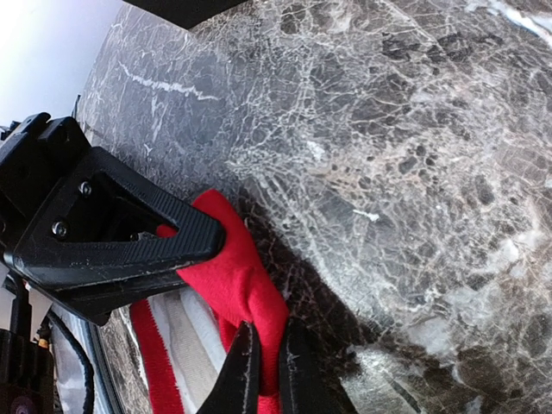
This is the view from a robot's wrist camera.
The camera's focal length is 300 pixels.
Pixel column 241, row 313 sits nine centimetres from the camera.
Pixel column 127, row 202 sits thirteen centimetres from the camera.
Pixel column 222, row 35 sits fifteen centimetres from the camera.
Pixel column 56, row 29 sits forty-four centimetres from the camera.
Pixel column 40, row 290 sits ten centimetres from the camera.
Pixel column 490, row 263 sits six centimetres from the camera.
